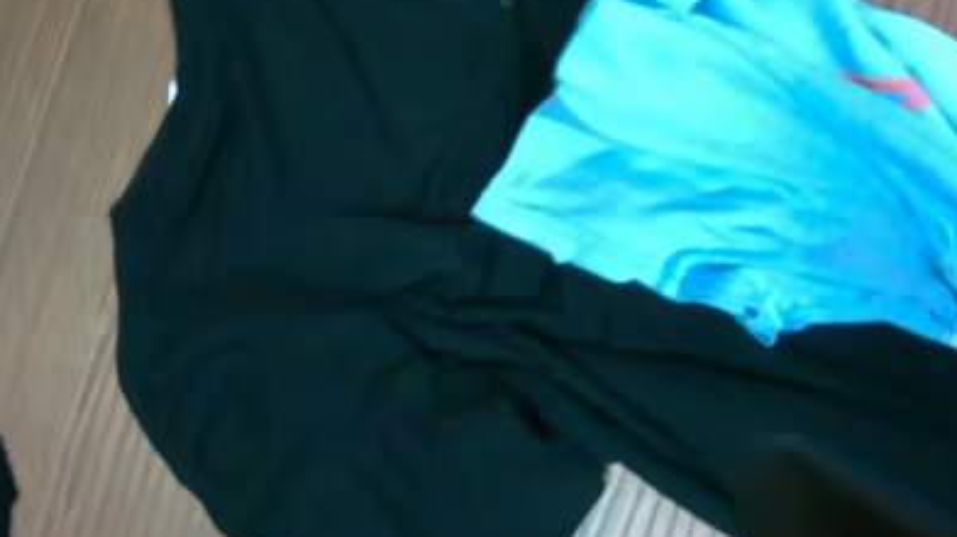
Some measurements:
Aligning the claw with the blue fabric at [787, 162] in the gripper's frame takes 18 cm right and 7 cm down.
